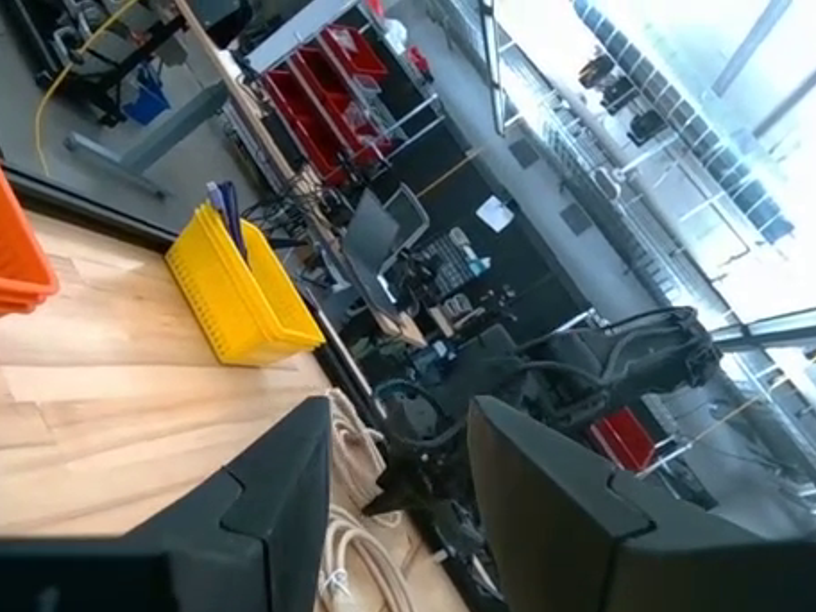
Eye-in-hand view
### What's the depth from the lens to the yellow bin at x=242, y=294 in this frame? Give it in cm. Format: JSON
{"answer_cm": 52.1}

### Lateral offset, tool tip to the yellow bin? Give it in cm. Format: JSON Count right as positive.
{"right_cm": -11.0}

